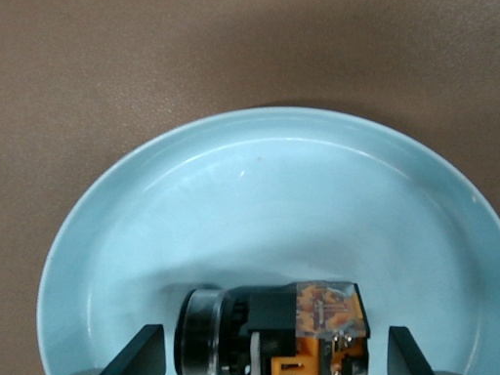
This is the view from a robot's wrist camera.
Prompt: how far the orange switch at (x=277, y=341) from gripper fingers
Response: Roughly 4.3 cm.

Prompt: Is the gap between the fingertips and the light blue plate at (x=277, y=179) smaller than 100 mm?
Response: Yes.

